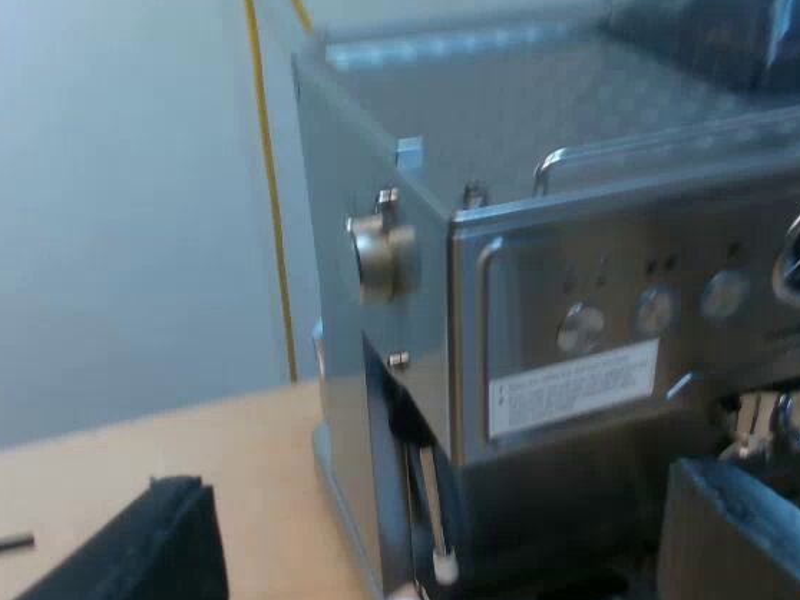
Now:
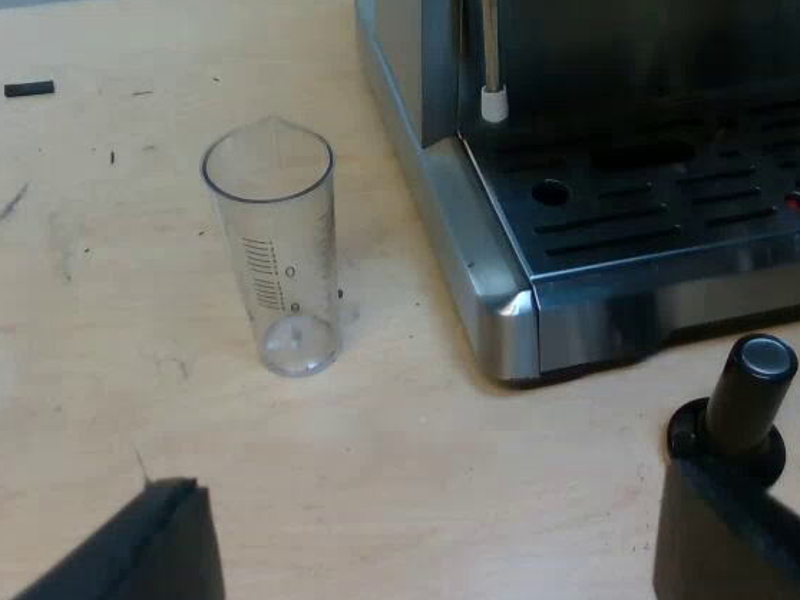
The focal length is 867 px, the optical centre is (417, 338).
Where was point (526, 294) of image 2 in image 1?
out of view
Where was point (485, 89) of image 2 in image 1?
[436, 552]
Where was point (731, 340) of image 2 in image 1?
out of view
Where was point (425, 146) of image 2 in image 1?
[386, 597]
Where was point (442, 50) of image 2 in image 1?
[395, 521]
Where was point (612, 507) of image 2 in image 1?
out of view
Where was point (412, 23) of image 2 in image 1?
[366, 496]
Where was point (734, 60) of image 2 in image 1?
[649, 490]
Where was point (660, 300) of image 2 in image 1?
out of view
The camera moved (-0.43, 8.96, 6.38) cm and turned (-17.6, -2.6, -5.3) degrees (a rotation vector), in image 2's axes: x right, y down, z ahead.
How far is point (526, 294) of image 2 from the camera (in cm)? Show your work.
Match in image 1: out of view, so can't triangulate
Depth ≈ 37.7 cm
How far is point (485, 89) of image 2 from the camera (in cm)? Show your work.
Match in image 1: (436, 552)
Lens distortion: small
Corrected for the turn = (436, 552) rotated by (17.6, 2.6, 5.3) degrees = (467, 284)
Disparity in y = 284 - 89 = 195 px
Pixels from centre = 284 - 338 = -54 px
Depth = (focal length * move down - pixels from centre * move ahead) / disparity = (867 * 8.96 - (-54) * 6.38) / 195 = (7768.32 - (-344.52)) / 195 = 8112.84 / 195 = 41.6 cm
